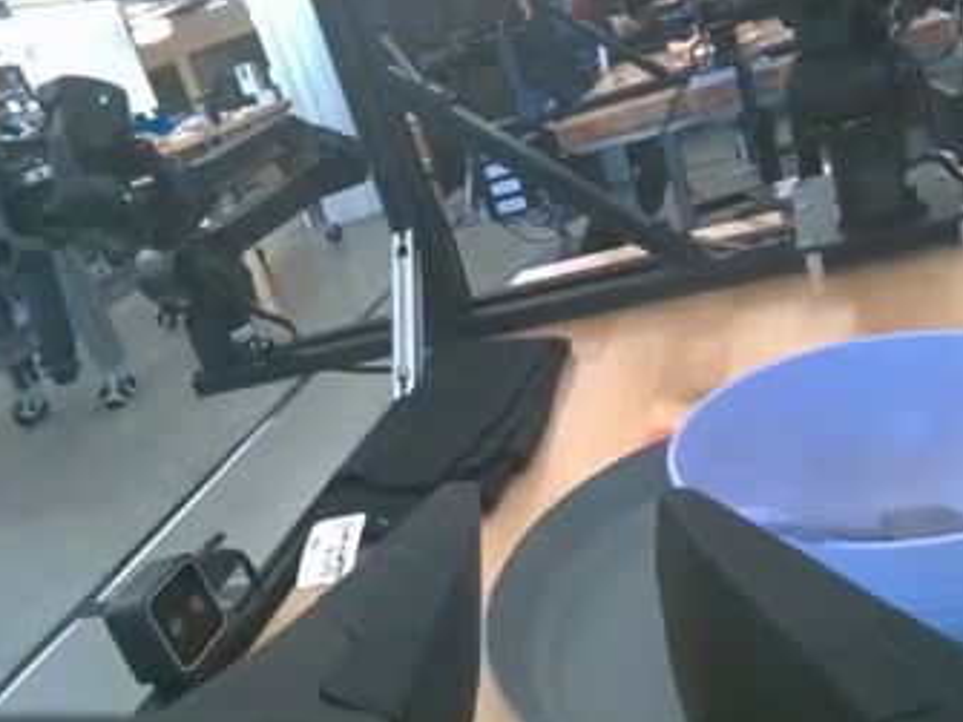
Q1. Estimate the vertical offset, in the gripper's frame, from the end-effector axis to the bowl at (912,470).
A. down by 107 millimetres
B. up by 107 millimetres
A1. A. down by 107 millimetres

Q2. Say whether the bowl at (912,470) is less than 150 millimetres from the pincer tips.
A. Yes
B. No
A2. B. No

